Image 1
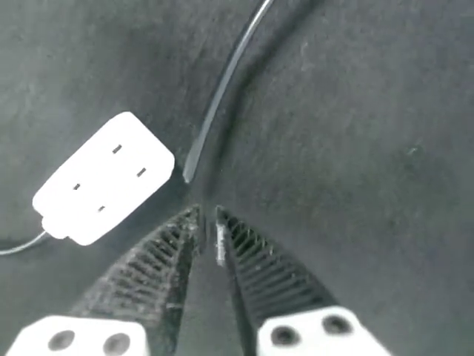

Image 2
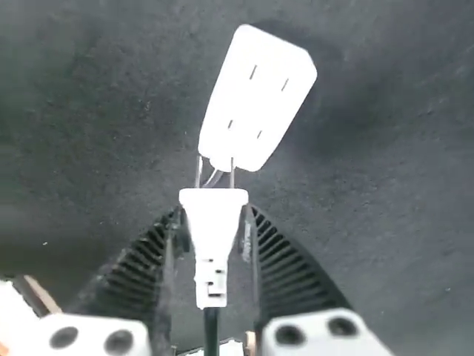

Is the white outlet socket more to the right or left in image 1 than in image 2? left
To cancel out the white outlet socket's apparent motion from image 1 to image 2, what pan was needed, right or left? right
